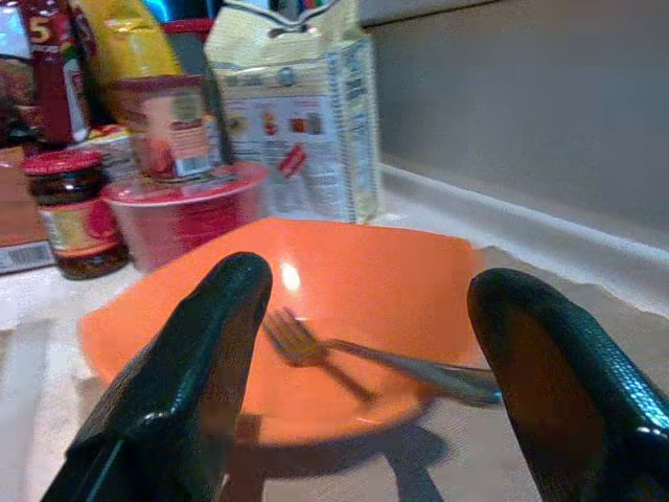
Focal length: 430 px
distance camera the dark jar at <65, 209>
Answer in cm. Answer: 35
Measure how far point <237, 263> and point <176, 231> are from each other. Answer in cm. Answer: 23
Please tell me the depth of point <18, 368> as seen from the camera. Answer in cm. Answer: 26
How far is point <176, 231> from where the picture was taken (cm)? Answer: 31
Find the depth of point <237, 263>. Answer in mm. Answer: 95
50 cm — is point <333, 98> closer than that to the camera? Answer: yes
